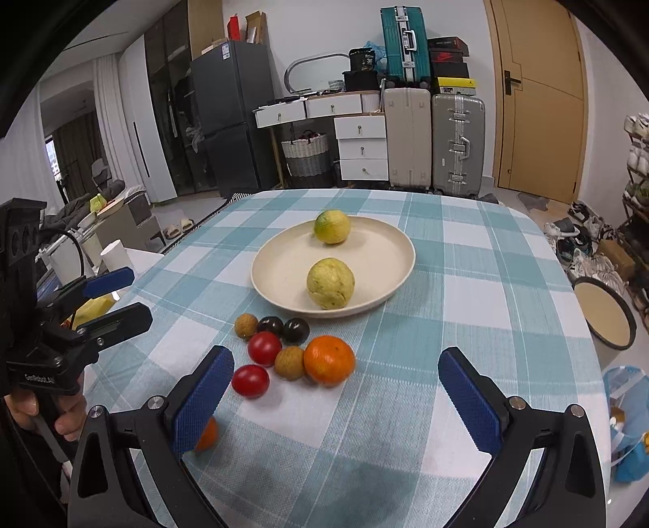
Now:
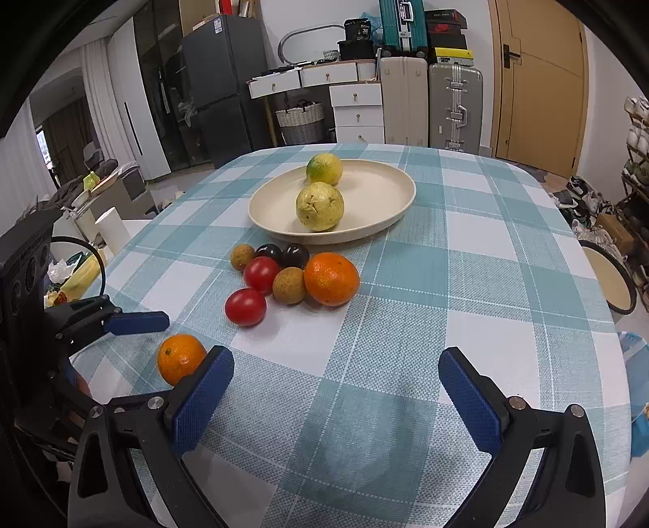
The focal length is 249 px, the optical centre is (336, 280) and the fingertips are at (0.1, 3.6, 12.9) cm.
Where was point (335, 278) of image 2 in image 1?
[332, 364]
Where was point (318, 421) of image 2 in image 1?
[315, 485]
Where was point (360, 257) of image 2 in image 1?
[358, 331]
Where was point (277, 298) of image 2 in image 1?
[279, 373]
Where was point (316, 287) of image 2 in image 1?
[315, 372]
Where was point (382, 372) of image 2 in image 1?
[372, 445]
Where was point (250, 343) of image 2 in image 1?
[255, 413]
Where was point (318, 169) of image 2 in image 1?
[325, 229]
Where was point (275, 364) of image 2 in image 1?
[277, 434]
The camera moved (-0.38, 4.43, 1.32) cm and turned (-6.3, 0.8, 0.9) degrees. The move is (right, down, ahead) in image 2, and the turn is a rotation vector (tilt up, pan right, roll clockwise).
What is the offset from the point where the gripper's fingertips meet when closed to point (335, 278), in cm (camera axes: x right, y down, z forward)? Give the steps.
In image 1: (332, 364)
Lens distortion: small
Without the rotation = (332, 364) rotated by (6.3, -0.8, -0.9) degrees = (330, 335)
Disparity in y = 335 - 278 = 57 px
Pixels from centre = 335 - 280 = 55 px
Depth = (focal length * move down - pixels from centre * move ahead) / disparity = (249 * 4.43 - 55 * 1.32) / 57 = (1103.07 - 72.6) / 57 = 1030.47 / 57 = 18.1 cm
Right of the camera = (x - centre x) * depth / focal length = (335 - 336) * 18.1 / 249 = -0.1 cm
Down from the camera = (y - centre y) * depth / focal length = (278 - 280) * 18.1 / 249 = -0.1 cm
From the fingertips = (right, down, depth) - fingertips = (-0.1, -0.1, 18.1) - (0.1, 3.6, 12.9) = (-0.2, -3.7, 5.2) cm
Would the fingertips close on that exact spot? no
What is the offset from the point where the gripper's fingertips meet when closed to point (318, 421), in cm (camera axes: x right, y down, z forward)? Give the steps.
In image 1: (315, 485)
Lens distortion: too large to triangulate
Depth by eye ~ 13.2 cm
Right of the camera ~ -1.1 cm
Down from the camera ~ 8.5 cm
From the fingertips = (right, down, depth) - fingertips = (-1.1, 8.5, 13.2) - (0.1, 3.6, 12.9) = (-1.2, 4.9, 0.3) cm
Would the fingertips close on that exact spot? no
